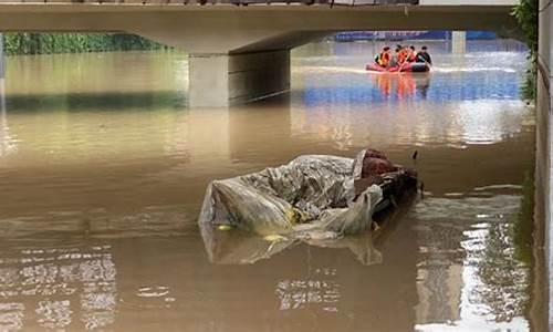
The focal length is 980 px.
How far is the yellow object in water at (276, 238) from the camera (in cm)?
895.3
